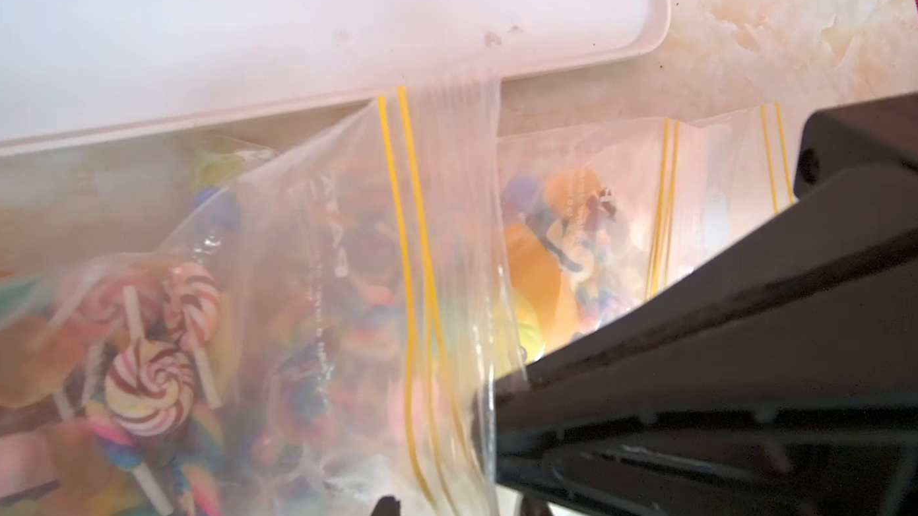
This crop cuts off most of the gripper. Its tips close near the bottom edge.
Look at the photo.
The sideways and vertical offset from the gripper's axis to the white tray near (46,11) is 15 cm to the left and 9 cm up.
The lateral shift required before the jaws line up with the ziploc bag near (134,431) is 9 cm to the left.
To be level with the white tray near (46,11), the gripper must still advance 13 cm.
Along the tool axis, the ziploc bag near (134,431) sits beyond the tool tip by 3 cm.
